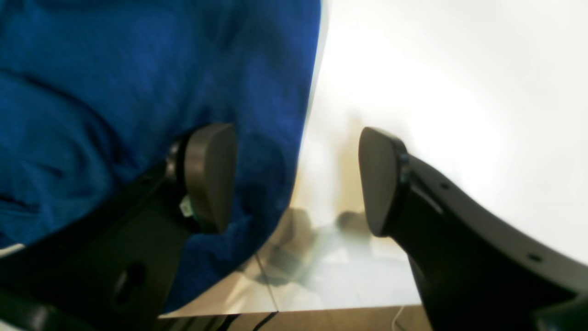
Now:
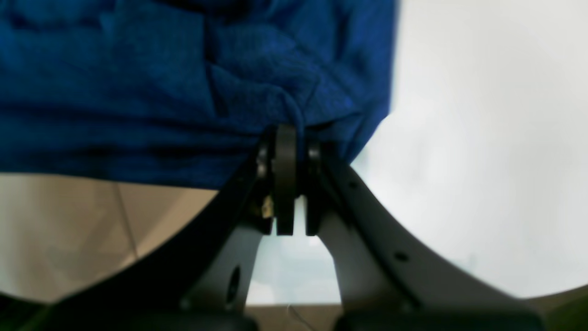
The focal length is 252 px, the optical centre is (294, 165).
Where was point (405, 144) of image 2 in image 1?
[561, 84]
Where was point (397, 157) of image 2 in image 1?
[552, 102]
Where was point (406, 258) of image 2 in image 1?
on the gripper
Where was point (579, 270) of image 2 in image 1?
out of view
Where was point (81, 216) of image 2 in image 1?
hidden
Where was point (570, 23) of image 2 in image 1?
out of view
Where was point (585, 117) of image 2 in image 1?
out of view
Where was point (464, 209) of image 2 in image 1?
out of view
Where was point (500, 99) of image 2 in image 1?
out of view
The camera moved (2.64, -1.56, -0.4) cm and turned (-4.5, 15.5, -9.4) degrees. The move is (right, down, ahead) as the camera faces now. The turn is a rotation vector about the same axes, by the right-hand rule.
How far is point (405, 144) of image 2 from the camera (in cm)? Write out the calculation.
Match in image 1: (561, 84)
Lens distortion: small
With the camera's turn undone = (561, 84) rotated by (4.5, -15.5, 9.4) degrees = (458, 113)
Parallax in x = 458 - 405 = 53 px
Pixels from centre = 458 - 294 = 164 px
Depth = (focal length * move right - pixels from centre * move ahead) / parallax = (252 * 2.64 - 164 * (-0.4)) / 53 = (665.28 - (-65.6)) / 53 = 730.88 / 53 = 13.8 cm
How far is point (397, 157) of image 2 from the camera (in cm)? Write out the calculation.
Match in image 1: (552, 102)
Lens distortion: small
With the camera's turn undone = (552, 102) rotated by (4.5, -15.5, 9.4) degrees = (450, 126)
Parallax in x = 450 - 397 = 53 px
Pixels from centre = 450 - 294 = 156 px
Depth = (focal length * move right - pixels from centre * move ahead) / parallax = (252 * 2.64 - 156 * (-0.4)) / 53 = (665.28 - (-62.4)) / 53 = 727.68 / 53 = 13.7 cm
